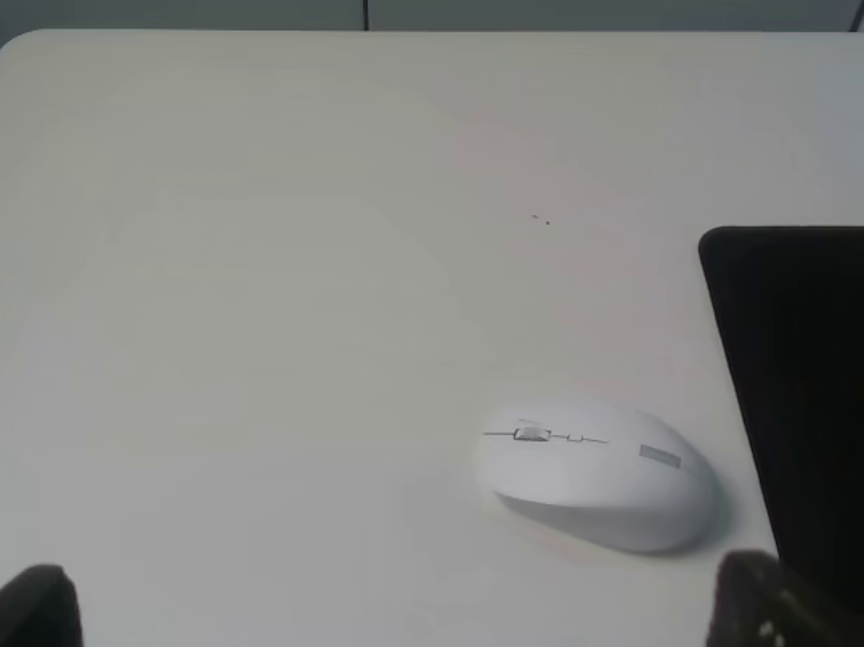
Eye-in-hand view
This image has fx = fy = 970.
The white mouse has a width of 2.3 inches.
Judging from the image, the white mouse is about 4.0 inches long.
